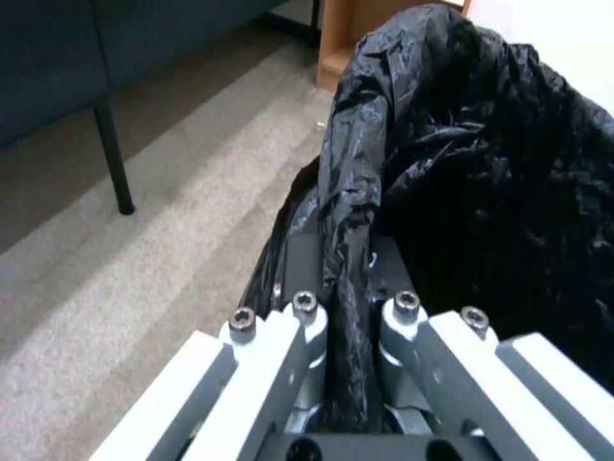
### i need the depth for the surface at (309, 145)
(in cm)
84.1 cm

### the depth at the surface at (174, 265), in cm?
54.1 cm

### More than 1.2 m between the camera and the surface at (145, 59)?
No

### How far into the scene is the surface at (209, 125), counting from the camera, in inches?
32.7 in

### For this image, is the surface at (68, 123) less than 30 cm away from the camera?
No

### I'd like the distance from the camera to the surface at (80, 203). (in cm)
59.5 cm

